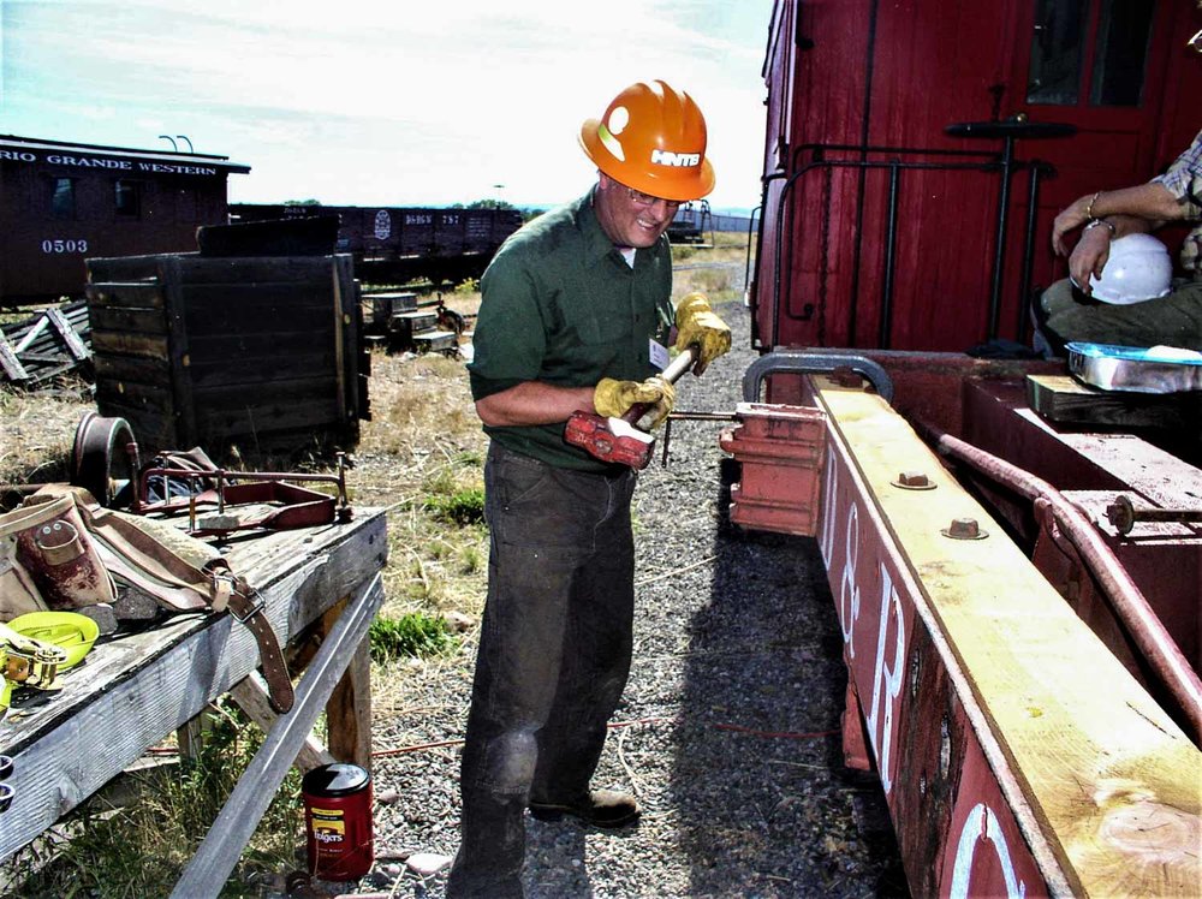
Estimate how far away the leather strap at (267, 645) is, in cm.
230.9
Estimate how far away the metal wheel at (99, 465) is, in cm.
342.0
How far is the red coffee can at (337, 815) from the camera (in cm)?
298.6
